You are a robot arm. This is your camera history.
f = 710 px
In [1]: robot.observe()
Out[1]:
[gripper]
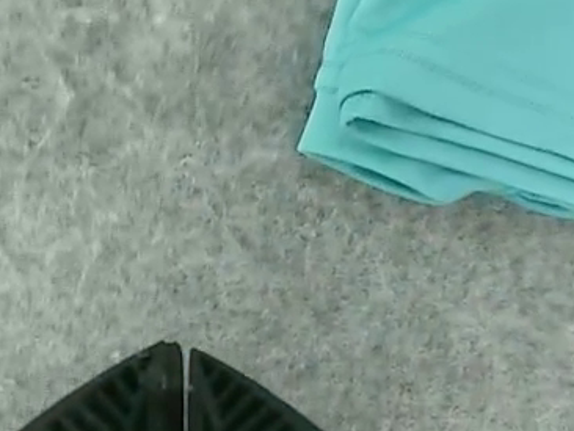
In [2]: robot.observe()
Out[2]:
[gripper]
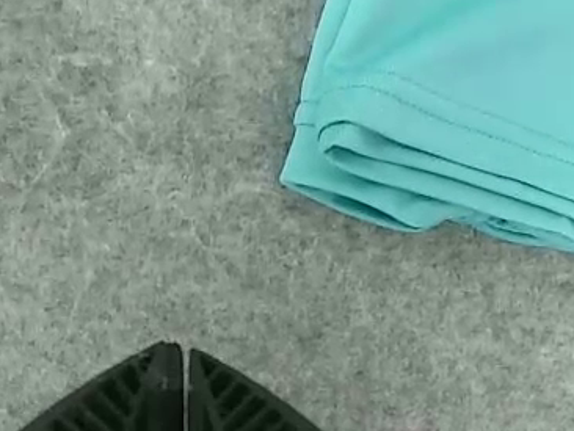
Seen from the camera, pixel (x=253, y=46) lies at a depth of 238 mm.
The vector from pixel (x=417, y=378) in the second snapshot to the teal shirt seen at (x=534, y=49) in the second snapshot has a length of 117 mm.
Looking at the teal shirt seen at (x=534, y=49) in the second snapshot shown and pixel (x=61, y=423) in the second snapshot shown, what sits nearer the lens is pixel (x=61, y=423) in the second snapshot shown.
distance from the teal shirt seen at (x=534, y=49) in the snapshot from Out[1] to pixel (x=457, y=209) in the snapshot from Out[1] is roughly 58 mm
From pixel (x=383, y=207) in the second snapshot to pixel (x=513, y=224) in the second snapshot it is 45 mm.
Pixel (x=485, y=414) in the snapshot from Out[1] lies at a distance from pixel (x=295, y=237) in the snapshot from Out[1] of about 95 mm.
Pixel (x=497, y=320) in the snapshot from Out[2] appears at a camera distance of 261 mm.
